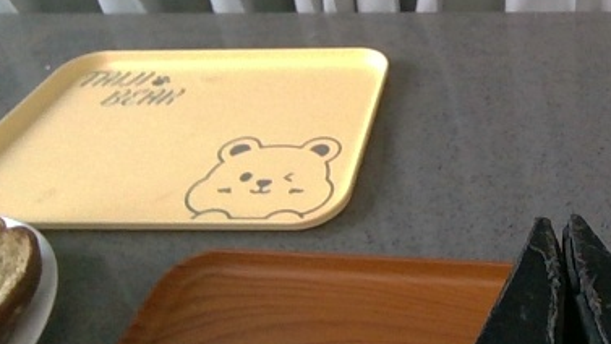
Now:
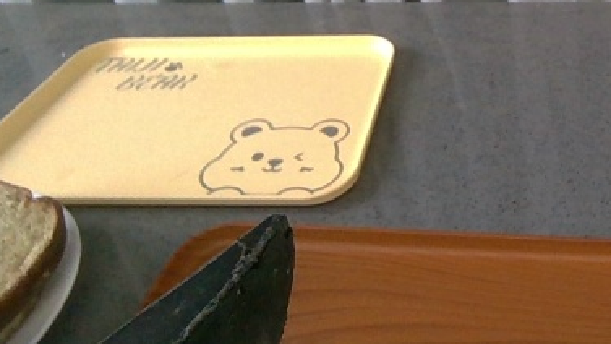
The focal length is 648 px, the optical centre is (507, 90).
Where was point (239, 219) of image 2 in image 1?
[225, 245]
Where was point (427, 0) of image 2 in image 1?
[422, 10]
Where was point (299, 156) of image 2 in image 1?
[288, 177]
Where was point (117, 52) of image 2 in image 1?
[103, 65]
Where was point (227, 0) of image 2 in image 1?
[218, 10]
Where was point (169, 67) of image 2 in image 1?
[156, 81]
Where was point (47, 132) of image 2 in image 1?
[29, 150]
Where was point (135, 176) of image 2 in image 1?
[118, 197]
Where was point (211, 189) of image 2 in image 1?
[197, 212]
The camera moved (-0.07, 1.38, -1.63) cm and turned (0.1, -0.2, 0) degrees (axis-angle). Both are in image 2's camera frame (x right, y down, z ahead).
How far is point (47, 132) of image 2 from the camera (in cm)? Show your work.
Match in image 1: (29, 150)
Lens distortion: too large to triangulate
Depth by eye ≈ 52.7 cm
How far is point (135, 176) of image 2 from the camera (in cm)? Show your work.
Match in image 1: (118, 197)
Lens distortion: small
Without the rotation = (118, 197) rotated by (-0.1, 0.2, 0) degrees = (121, 198)
Parallax in y = 198 − 176 = 22 px
Pixels from centre = 198 − 90 = 108 px
Depth = (focal length × move down − pixels from centre × move ahead) / parallax = (648 × 1.38 − 108 × (-1.63)) / 22 = (894.24 − (-176.04)) / 22 = 1070.28 / 22 = 48.6 cm
